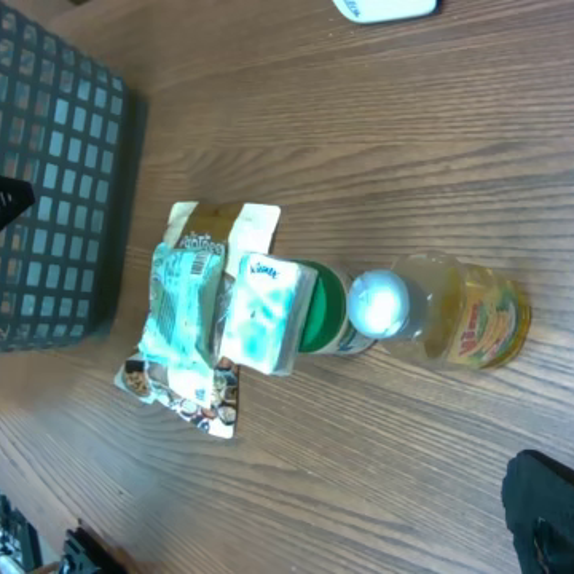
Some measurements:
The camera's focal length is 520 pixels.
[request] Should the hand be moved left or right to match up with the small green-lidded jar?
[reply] right
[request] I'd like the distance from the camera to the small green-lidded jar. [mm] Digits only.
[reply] 361
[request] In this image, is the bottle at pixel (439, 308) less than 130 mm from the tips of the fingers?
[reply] no
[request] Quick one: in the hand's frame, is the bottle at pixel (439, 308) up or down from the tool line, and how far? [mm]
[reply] down: 40
